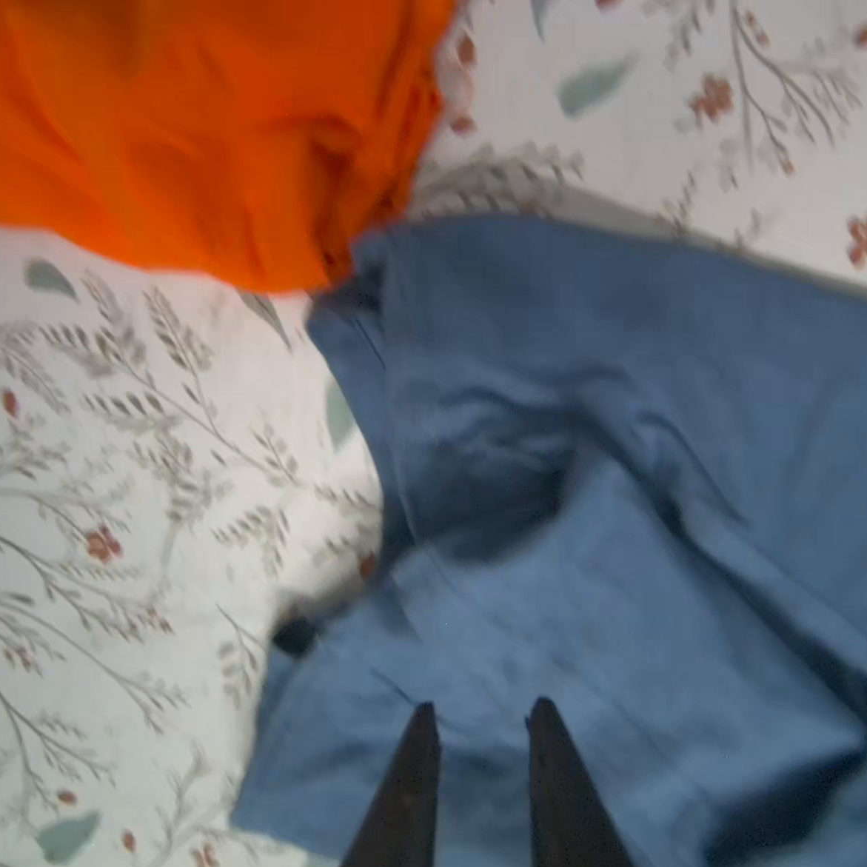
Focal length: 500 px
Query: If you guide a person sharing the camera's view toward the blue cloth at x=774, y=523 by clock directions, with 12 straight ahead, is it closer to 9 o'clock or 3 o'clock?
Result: 3 o'clock
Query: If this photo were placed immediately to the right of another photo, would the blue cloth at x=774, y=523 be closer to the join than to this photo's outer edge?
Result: no
